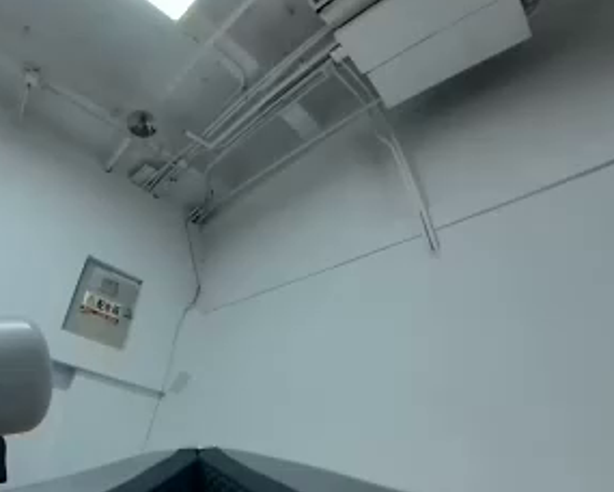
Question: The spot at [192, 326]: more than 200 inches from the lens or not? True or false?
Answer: False.

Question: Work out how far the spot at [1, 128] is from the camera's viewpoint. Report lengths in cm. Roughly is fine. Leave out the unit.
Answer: 158

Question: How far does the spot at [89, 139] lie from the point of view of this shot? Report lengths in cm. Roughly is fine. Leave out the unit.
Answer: 208

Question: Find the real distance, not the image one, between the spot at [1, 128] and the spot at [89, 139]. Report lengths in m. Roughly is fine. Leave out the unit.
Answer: 0.67

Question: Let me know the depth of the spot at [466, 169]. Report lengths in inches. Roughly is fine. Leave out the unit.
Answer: 63

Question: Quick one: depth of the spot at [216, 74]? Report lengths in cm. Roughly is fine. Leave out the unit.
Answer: 204

